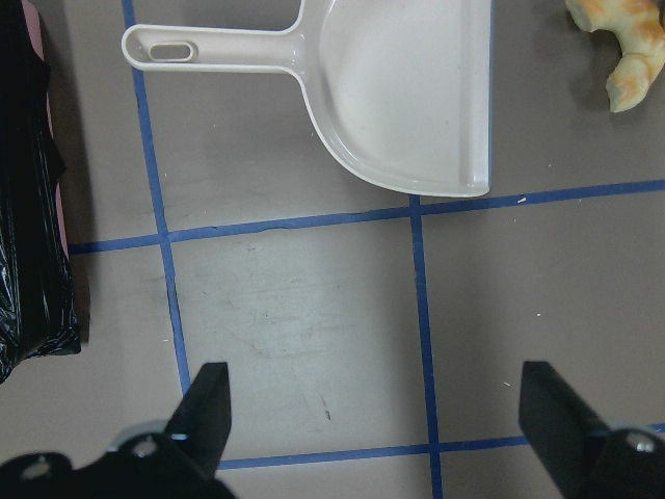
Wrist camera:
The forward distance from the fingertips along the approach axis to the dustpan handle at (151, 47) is two hundred twenty-five millimetres.
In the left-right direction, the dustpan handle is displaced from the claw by one hundred fifty-five millimetres left.
